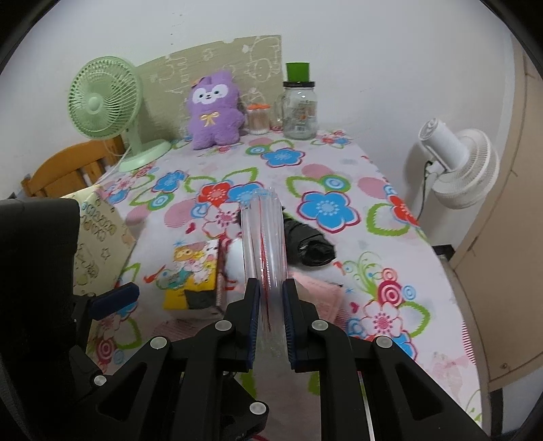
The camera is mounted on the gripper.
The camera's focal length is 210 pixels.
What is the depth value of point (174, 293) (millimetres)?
about 159 mm

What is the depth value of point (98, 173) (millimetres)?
about 594 mm

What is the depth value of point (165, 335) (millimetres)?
about 154 mm

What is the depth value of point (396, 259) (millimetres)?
about 195 mm

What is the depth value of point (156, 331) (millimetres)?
about 157 mm

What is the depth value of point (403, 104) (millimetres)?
about 470 mm

